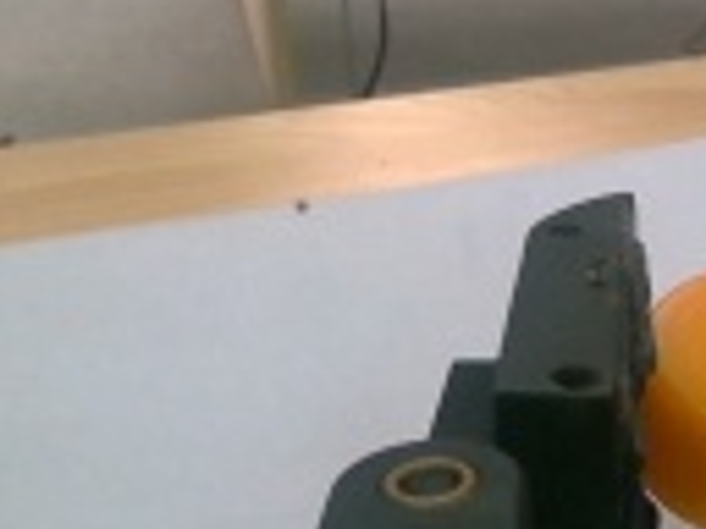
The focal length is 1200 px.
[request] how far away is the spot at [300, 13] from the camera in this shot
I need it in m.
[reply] Somewhere near 1.819 meters.
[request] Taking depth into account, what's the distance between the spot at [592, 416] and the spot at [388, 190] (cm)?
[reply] Around 37.4 centimeters, point to point.
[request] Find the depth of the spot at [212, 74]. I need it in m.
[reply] It's roughly 1.953 meters from the lens.
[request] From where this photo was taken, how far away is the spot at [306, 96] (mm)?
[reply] About 1823 millimeters.
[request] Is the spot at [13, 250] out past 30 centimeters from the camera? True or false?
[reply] true
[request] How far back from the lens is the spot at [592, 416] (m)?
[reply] 0.077 meters.
